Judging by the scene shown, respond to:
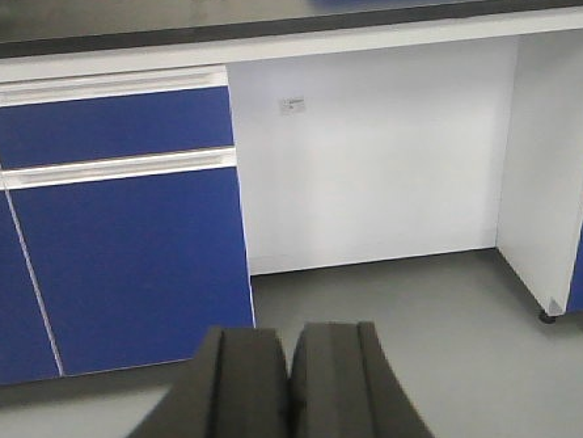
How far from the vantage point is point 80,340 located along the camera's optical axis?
1246 millimetres

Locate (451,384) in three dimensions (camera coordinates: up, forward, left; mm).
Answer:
(-338, 1331, -326)

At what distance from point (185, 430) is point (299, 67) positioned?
135.7cm

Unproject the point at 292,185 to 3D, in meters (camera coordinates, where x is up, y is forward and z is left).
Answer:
(0.080, 1.537, -0.003)

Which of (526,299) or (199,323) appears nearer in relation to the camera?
(199,323)

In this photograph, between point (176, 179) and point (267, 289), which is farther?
point (267, 289)

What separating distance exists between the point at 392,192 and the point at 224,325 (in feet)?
1.830

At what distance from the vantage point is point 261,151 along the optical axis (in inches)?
58.40

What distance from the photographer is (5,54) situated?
954 millimetres

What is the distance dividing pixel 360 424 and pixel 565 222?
1.365m

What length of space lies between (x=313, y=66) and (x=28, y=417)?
36.54 inches

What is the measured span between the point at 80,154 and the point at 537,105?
3.061 ft

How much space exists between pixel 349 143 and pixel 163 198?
0.537 metres

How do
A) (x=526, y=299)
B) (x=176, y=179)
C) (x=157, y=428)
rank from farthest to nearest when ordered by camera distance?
(x=526, y=299)
(x=176, y=179)
(x=157, y=428)

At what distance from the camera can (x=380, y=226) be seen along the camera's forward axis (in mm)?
1628

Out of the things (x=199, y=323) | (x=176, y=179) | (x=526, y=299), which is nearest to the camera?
(x=176, y=179)

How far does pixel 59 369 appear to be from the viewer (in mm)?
1270

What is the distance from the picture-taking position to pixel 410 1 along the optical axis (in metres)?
1.025

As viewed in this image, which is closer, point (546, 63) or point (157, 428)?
point (157, 428)

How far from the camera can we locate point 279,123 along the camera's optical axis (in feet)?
4.772

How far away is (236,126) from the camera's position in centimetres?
144.4

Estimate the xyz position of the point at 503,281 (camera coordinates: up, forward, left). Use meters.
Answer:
(-0.154, 1.614, -0.526)

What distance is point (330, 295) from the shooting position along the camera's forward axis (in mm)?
1600
